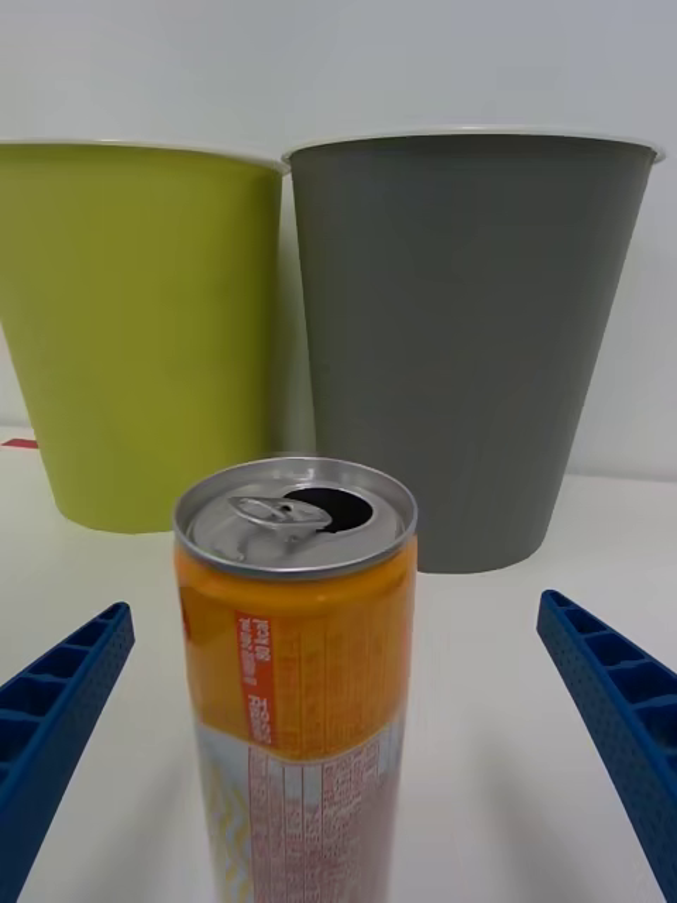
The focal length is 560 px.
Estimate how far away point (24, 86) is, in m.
0.43
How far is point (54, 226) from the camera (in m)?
0.28
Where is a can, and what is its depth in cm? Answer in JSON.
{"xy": [296, 613], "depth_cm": 9.6}
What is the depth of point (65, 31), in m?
0.42
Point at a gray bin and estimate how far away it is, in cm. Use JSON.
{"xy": [464, 320], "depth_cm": 26.3}
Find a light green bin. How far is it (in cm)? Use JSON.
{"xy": [137, 325], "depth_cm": 31.1}
